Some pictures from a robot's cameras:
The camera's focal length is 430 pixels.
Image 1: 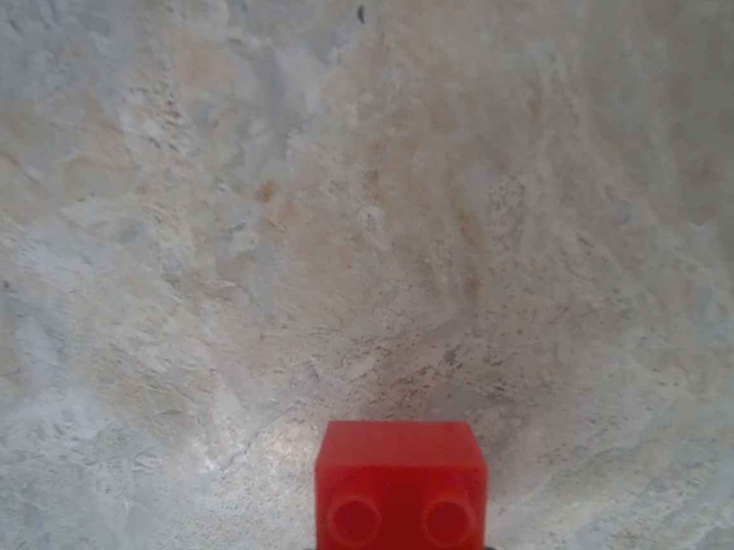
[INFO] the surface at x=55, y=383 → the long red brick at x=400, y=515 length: 103 mm
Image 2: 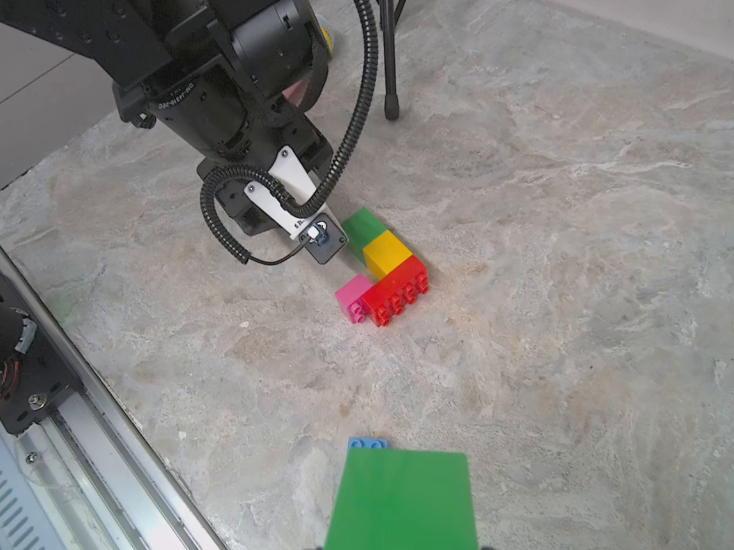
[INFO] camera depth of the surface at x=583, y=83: 531 mm
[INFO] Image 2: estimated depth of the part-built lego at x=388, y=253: 402 mm
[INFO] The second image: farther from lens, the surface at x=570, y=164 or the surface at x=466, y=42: the surface at x=466, y=42
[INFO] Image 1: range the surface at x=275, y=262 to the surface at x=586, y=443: 94 mm
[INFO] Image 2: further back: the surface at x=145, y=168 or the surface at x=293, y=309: the surface at x=145, y=168
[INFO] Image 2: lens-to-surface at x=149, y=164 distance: 586 mm
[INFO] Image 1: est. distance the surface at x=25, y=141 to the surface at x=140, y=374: 60 mm
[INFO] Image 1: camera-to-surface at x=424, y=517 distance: 81 mm
